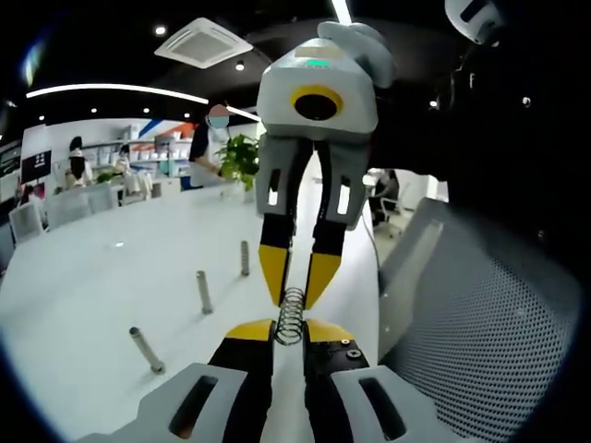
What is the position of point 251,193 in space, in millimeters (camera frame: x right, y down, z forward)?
(-190, -162, 870)

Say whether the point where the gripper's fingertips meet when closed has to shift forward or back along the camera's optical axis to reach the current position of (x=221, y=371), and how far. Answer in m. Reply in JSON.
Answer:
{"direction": "back", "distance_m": 0.064}

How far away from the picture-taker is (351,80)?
74 mm

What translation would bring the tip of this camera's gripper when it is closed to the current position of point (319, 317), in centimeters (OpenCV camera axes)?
(3.0, 5.4, 11.2)

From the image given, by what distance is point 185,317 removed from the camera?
0.20 m

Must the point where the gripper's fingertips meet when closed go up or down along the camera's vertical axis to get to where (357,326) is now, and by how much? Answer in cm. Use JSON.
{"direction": "down", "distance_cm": 6.4}

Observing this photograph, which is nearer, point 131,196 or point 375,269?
point 375,269

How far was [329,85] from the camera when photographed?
78 millimetres

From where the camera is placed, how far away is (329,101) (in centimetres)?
8.5

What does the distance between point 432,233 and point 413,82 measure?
3.94 meters

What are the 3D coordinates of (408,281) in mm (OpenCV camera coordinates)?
(172, 78, 248)

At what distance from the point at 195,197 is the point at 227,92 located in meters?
3.78

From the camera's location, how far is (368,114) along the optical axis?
92 mm

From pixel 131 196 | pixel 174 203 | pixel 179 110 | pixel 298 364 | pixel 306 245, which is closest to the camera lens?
pixel 298 364

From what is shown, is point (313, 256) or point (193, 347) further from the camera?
point (193, 347)

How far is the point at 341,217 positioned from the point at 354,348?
8.6cm

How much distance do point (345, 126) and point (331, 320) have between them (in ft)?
0.70

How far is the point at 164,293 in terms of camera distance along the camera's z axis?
238 millimetres

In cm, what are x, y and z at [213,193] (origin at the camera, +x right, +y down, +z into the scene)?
(-49.8, -22.3, 114.4)

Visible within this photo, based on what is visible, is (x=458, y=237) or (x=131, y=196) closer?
(x=458, y=237)

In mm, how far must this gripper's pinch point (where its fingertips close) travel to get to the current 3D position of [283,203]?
79

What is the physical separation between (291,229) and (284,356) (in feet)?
0.44

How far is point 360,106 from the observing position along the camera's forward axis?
87mm

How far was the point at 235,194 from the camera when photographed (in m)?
0.91

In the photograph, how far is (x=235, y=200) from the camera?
923 millimetres

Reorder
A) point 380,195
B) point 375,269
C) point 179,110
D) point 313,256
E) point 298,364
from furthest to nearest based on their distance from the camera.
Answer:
1. point 179,110
2. point 380,195
3. point 375,269
4. point 298,364
5. point 313,256

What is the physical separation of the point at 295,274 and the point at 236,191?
69.8 centimetres
